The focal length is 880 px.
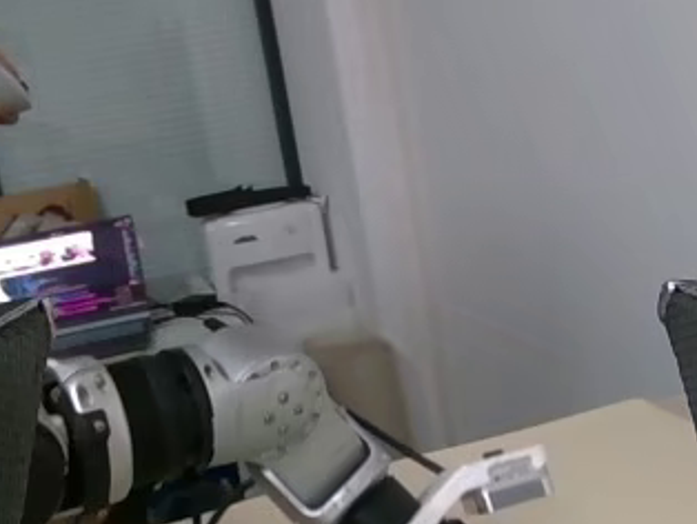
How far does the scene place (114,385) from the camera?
1.230 ft

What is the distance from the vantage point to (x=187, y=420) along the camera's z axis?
38.4 centimetres

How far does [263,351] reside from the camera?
415 millimetres

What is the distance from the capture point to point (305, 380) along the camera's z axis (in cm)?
42.3

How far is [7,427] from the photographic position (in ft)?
0.274

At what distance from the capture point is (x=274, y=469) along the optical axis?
0.425 m
